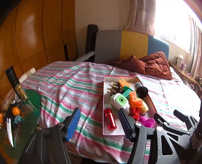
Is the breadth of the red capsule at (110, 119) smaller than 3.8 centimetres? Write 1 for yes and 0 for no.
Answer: 1
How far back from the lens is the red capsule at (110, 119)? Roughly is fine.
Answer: 21 centimetres
